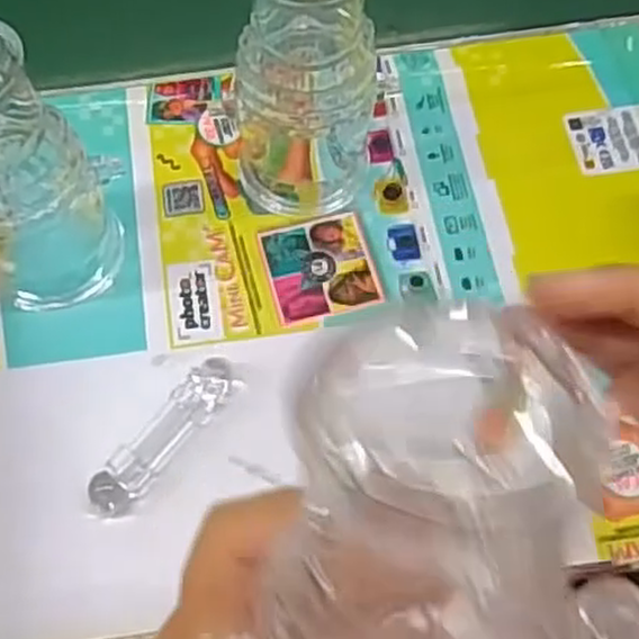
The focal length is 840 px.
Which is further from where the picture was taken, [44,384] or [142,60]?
[142,60]

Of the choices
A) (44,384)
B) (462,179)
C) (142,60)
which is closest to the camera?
(44,384)

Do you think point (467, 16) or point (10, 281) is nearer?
point (10, 281)

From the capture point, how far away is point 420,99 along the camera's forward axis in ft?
1.733

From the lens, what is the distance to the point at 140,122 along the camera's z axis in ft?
1.697

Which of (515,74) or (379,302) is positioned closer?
(379,302)

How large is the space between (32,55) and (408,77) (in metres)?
0.501

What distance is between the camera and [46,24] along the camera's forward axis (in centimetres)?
85.3

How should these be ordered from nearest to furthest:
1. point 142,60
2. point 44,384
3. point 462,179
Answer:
point 44,384
point 462,179
point 142,60

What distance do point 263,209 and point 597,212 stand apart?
0.198m

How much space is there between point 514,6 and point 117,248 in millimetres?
679

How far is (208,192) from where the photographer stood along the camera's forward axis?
0.500 m

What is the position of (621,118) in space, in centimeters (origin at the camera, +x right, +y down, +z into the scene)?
(18.9, -12.7, 52.7)

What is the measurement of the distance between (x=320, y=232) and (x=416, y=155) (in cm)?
8.0

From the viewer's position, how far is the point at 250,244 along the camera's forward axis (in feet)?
1.603

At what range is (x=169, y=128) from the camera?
1.691ft

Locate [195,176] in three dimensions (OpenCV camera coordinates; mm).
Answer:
(-76, -88, 504)

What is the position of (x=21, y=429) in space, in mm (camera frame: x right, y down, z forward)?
(-161, 58, 450)

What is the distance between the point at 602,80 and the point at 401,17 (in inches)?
19.38

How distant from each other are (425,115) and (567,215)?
107mm

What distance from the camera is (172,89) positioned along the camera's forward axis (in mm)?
528

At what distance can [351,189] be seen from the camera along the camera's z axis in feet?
1.640

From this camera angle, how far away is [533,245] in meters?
0.489
